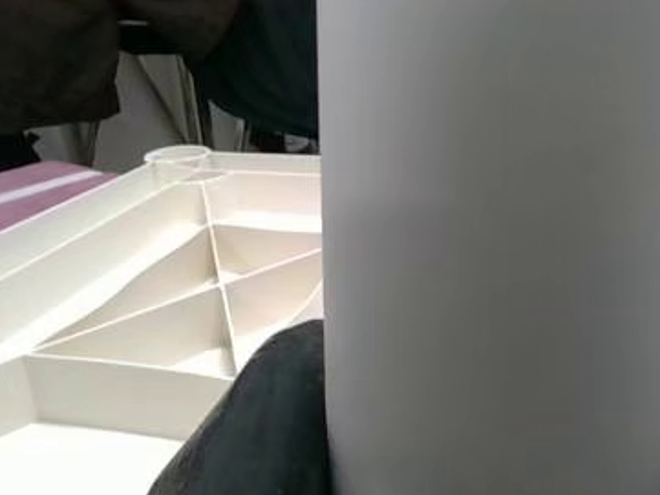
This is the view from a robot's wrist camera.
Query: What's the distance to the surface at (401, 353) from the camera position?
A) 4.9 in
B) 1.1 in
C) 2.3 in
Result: C
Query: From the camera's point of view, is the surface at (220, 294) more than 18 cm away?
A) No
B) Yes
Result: B
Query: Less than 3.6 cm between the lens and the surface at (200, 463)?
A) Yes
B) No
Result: B
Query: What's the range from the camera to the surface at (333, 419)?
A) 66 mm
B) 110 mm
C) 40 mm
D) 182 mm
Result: A
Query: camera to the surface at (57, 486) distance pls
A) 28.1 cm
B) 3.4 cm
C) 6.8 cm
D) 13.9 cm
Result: A
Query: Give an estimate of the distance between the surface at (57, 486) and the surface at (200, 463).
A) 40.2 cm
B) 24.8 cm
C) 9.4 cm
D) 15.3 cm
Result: B
